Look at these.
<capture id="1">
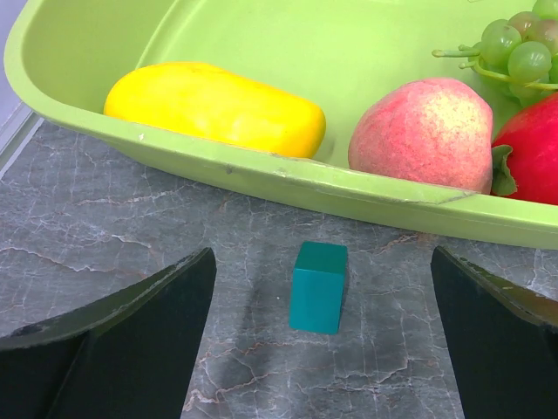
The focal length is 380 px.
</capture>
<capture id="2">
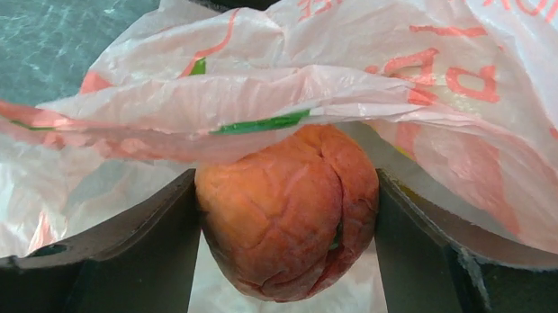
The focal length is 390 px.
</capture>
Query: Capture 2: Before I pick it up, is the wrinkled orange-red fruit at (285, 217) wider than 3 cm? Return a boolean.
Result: true
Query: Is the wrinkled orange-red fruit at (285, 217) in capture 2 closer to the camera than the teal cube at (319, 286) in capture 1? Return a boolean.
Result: true
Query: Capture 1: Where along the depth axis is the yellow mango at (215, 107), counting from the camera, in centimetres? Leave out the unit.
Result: 18.9
